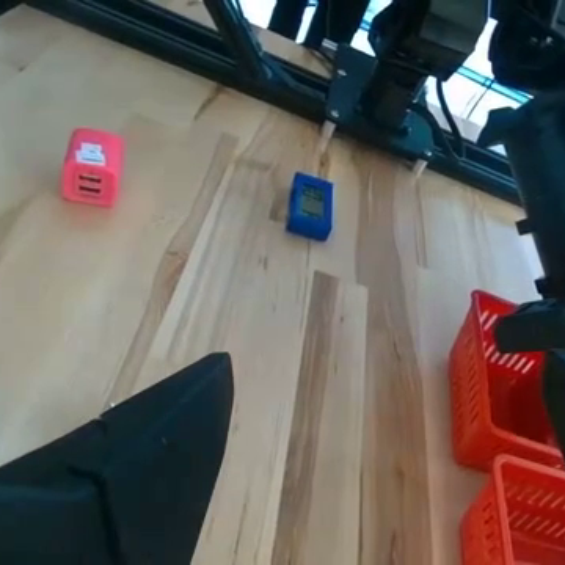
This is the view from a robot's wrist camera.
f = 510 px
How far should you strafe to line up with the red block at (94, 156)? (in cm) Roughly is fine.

left: 18 cm

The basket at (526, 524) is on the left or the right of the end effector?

right

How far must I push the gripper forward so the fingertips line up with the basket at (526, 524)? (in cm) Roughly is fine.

13 cm

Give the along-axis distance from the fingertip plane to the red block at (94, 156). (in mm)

240 mm

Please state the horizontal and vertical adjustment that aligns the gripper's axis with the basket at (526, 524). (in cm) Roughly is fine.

right: 9 cm and down: 18 cm

